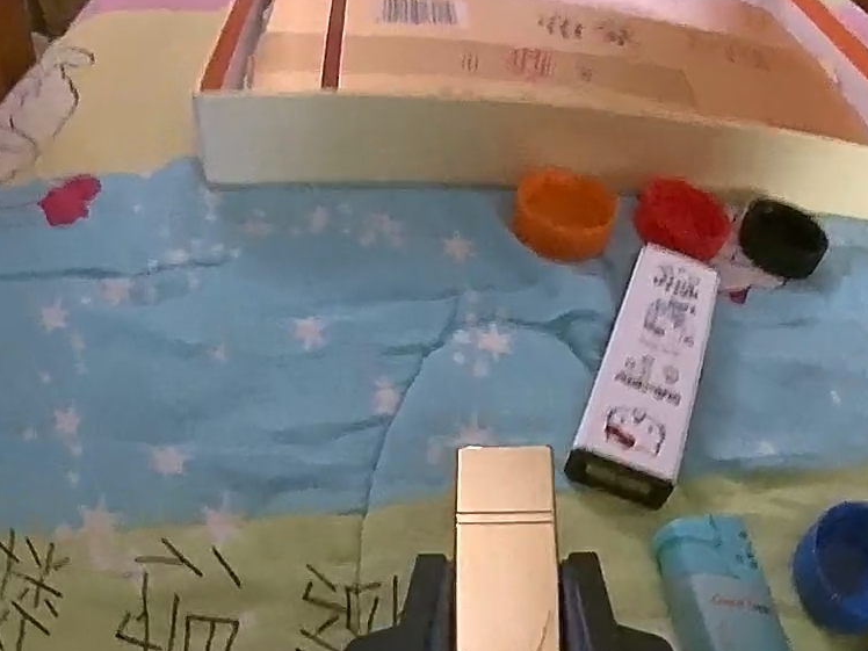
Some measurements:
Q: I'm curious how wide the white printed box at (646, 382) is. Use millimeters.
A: 25mm.
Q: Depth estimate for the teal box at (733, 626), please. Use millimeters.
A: 135mm.
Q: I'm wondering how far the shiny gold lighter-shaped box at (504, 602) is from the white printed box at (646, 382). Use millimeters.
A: 81mm.
